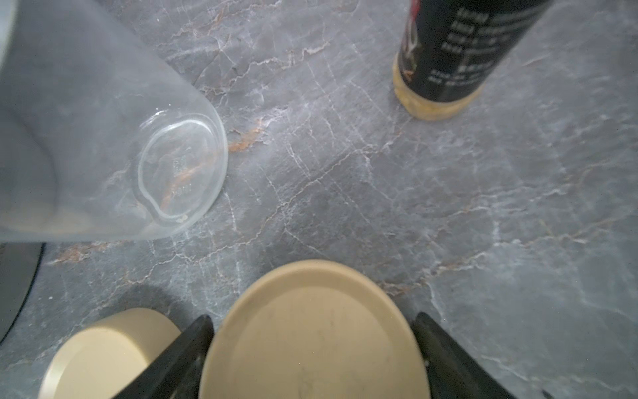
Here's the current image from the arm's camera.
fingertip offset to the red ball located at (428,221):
not in the image
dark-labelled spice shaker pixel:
(445,59)
